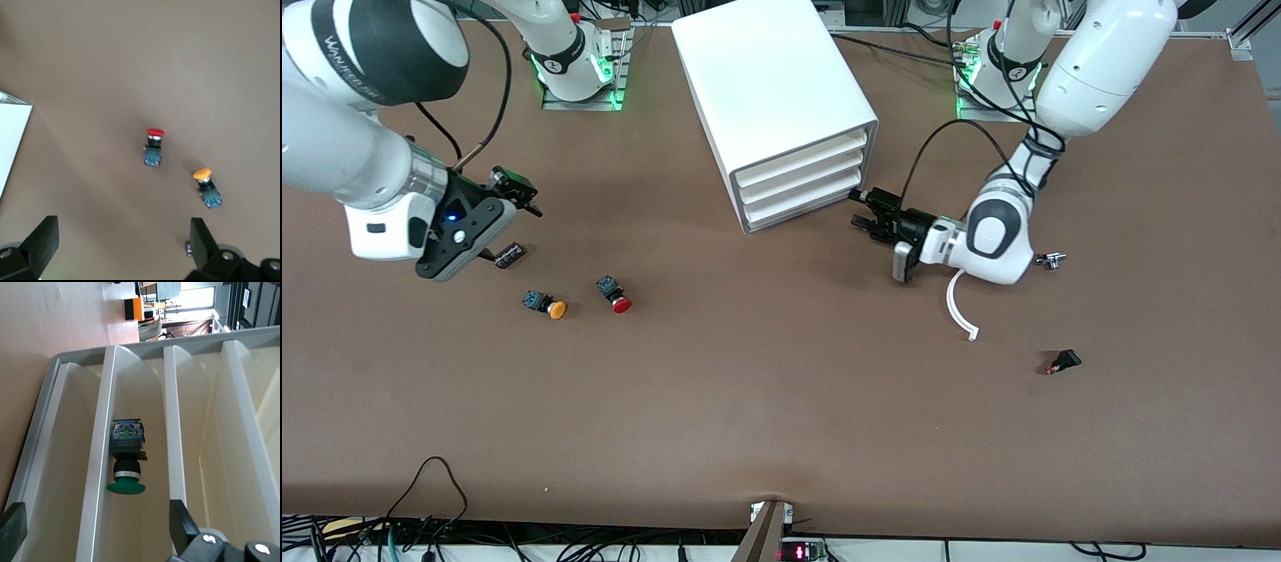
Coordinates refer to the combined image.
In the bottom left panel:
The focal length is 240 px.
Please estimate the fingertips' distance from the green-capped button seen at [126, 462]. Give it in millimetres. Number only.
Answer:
85
